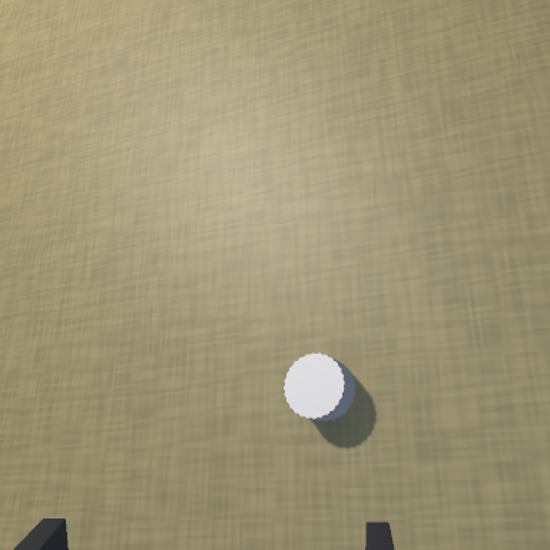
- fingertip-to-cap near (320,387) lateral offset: 2.4 cm to the right
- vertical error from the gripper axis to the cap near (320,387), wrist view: 1.9 cm up
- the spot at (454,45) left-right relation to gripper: right
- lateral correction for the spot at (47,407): left
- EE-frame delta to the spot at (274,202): 0.2 cm to the right, then 7.9 cm up, then 11.1 cm forward
